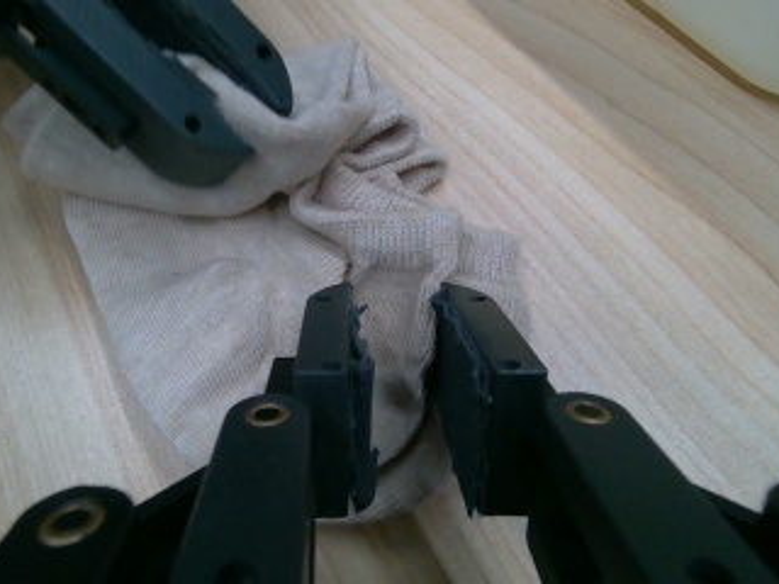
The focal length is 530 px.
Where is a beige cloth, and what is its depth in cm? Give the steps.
Location: (208, 261)
Edges: (116, 348), (425, 199)
Span in the image = sqrt((425 - 116)**2 + (348 - 199)**2) = 343 px
Real span ~ 6.7 cm
Depth = focal length * real span / span in the image = 530 * 6.7 / 343 = 10.4 cm
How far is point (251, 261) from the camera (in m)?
0.107
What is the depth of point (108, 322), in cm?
10.7
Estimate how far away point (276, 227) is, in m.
0.111
